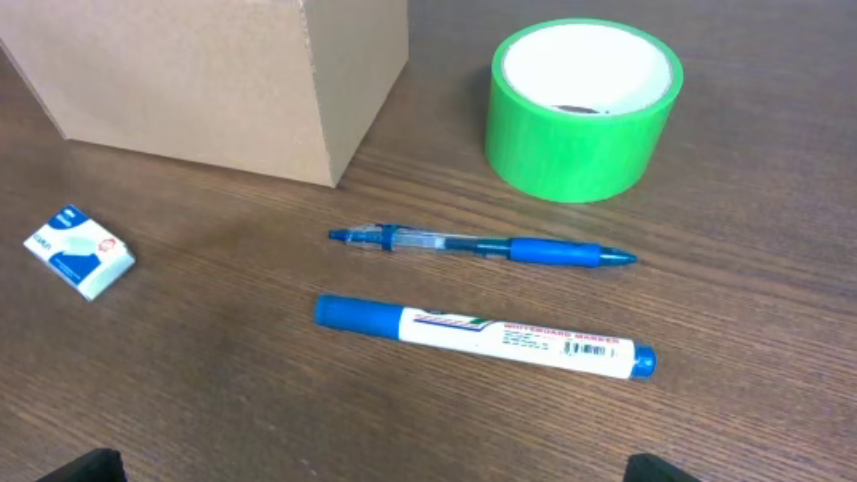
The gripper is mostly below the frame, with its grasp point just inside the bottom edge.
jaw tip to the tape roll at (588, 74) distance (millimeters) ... 278
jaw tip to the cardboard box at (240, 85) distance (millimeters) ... 209
